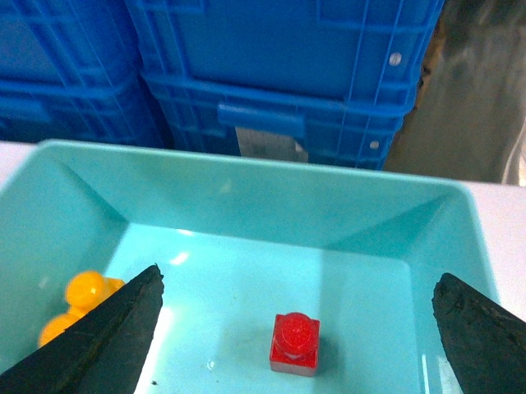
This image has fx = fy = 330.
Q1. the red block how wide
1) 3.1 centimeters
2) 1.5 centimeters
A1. 1

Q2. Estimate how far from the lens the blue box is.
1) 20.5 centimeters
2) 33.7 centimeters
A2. 2

